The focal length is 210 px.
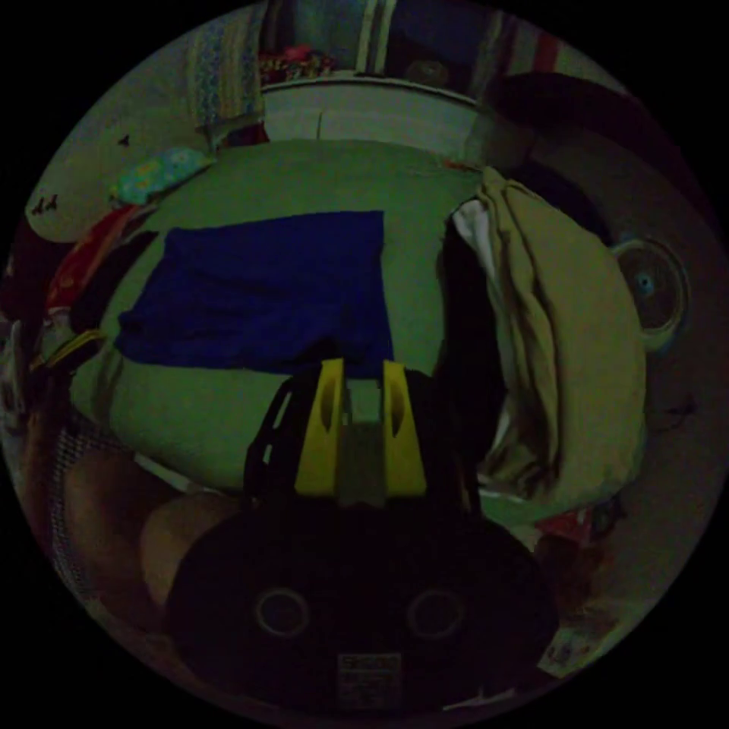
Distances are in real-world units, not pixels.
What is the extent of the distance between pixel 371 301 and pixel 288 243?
19.8 cm

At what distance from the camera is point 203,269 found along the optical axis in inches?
12.21

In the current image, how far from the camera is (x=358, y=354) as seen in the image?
0.27 m

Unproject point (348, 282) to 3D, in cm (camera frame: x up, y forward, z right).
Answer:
(12.9, 30.4, -2.0)

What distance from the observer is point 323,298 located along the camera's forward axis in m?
0.30

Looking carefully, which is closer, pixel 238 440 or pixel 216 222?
pixel 238 440

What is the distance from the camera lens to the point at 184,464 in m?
0.22

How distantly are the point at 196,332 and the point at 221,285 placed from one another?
91mm

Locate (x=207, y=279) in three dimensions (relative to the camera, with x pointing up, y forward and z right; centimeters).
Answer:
(16.1, 30.3, -27.7)

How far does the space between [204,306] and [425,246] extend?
16.04 inches

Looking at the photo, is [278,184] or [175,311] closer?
[175,311]

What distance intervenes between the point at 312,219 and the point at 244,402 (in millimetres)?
349

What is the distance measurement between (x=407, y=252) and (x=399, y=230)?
0.247ft

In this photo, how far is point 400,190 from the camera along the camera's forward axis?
46.6 centimetres

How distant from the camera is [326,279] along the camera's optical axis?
0.31 meters

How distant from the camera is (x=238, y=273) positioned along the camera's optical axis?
0.31m

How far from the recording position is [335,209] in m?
0.39

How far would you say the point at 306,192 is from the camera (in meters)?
0.43

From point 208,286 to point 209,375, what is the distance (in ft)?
0.53

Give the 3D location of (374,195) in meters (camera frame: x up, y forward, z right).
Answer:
(0.445, 0.440, 0.034)
